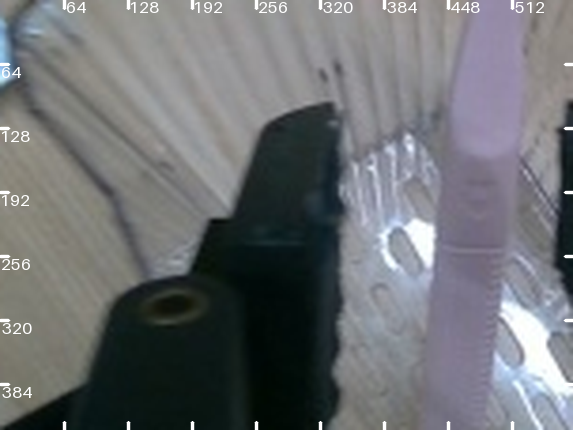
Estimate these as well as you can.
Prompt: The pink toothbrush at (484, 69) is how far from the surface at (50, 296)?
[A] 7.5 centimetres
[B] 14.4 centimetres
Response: B

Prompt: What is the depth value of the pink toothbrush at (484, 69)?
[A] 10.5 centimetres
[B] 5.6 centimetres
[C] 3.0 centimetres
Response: A

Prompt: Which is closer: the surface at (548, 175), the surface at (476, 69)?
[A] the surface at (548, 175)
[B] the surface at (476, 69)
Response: B

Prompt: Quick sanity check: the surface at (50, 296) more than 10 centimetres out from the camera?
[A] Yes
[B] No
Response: A

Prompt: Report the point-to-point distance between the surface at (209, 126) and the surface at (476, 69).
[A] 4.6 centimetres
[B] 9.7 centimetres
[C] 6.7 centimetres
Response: C

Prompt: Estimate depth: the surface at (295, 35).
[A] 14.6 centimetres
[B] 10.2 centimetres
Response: A

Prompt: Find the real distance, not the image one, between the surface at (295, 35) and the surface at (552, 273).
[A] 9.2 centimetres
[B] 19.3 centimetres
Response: A

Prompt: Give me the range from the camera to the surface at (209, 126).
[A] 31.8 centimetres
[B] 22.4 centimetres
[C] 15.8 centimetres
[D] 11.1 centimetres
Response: C

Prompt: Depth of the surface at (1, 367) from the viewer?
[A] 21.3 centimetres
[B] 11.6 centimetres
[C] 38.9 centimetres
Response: A

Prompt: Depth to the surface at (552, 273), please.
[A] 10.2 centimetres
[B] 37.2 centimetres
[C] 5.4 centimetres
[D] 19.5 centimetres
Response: D

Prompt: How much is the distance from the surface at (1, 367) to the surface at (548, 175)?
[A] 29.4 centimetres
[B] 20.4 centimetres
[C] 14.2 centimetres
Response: C

